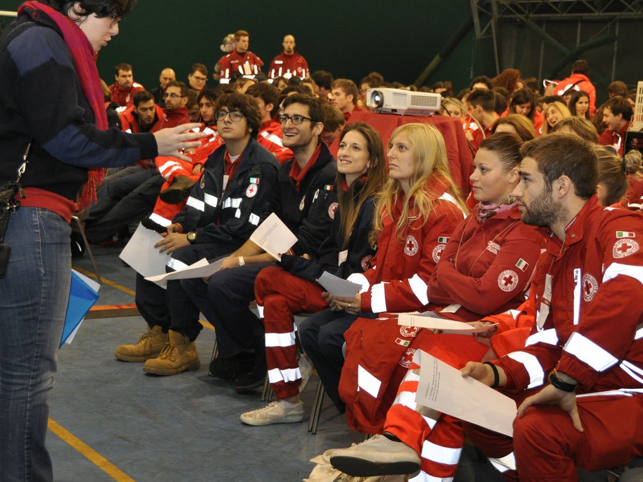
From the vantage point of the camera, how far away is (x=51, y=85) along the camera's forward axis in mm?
2588

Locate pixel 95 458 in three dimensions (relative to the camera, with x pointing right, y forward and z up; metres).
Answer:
(-0.92, 3.55, -0.89)

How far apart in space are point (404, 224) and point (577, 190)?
110cm

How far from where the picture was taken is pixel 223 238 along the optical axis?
15.6ft

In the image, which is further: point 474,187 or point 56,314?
point 474,187

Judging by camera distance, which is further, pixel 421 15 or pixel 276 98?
pixel 421 15

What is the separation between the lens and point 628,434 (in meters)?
2.38

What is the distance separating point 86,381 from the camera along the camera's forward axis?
178 inches

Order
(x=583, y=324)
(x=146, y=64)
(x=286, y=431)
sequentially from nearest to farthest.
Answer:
(x=583, y=324) < (x=286, y=431) < (x=146, y=64)

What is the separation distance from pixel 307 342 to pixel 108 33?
1.61 metres

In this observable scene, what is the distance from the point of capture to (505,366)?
266cm

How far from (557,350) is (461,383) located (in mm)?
411

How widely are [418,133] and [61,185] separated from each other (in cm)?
157

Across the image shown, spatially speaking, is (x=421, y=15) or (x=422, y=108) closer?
(x=422, y=108)

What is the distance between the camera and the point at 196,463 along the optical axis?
11.5 ft

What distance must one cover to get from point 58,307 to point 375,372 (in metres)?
1.19

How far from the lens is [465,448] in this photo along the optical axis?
3.79 m

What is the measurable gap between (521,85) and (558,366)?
794 centimetres

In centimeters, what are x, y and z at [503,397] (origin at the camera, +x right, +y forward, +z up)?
(55, 255, -47)

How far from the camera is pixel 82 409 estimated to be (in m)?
4.12

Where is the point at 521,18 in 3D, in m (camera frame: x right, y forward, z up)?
(4.02, 17.15, 4.48)

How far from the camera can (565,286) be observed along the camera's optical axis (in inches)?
103

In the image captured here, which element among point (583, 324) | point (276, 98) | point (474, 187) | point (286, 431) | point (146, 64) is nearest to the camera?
point (583, 324)
